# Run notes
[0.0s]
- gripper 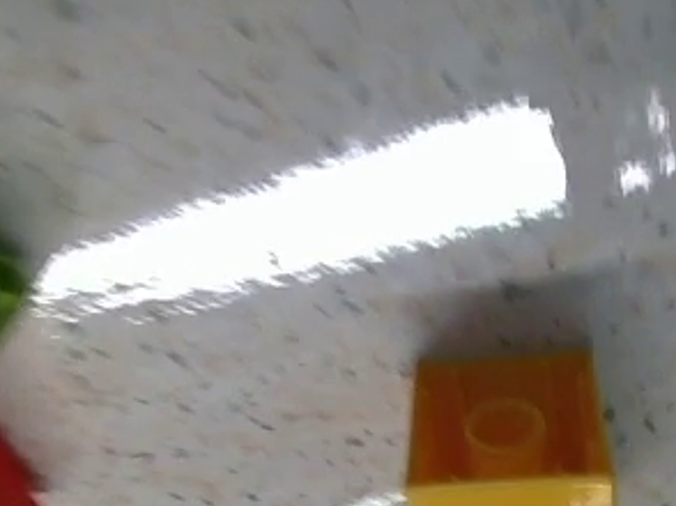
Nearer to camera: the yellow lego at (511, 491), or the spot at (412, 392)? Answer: the yellow lego at (511, 491)
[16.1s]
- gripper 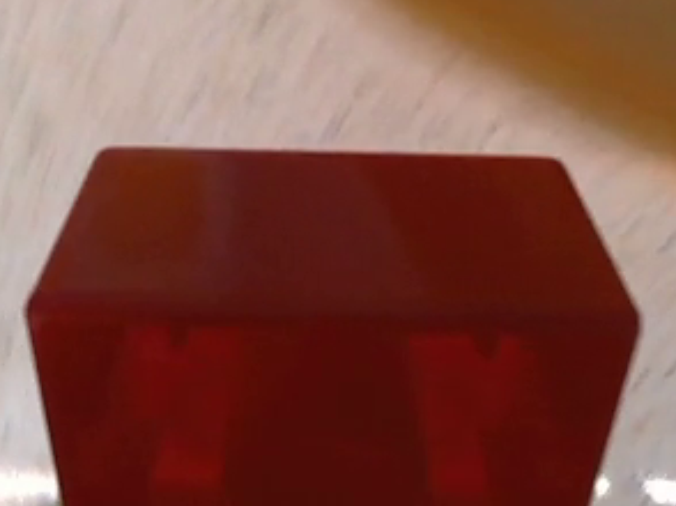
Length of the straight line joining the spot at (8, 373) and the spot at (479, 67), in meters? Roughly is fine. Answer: approximately 0.15 metres
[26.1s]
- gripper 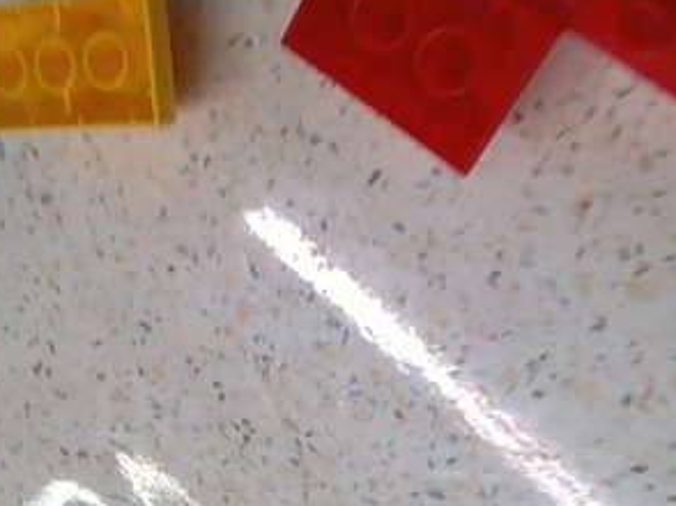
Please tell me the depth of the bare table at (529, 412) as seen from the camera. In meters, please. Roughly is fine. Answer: approximately 0.20 metres
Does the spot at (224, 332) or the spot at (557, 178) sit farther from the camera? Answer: the spot at (224, 332)
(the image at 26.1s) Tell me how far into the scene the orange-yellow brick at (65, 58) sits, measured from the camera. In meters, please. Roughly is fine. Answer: approximately 0.22 metres
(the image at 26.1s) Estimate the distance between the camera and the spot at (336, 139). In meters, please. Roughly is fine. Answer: approximately 0.21 metres
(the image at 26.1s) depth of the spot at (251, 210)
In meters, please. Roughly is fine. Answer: approximately 0.22 metres
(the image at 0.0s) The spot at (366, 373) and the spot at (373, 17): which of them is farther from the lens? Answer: the spot at (366, 373)
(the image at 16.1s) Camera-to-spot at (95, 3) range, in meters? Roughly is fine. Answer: approximately 0.21 metres
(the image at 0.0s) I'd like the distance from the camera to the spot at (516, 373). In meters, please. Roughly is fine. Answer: approximately 0.16 metres
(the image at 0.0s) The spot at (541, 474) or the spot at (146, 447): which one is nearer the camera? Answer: the spot at (541, 474)
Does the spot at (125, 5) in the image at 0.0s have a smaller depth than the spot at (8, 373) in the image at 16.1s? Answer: yes
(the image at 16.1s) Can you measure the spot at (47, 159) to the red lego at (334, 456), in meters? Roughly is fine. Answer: approximately 0.19 metres
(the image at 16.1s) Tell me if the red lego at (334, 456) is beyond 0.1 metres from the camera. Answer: no
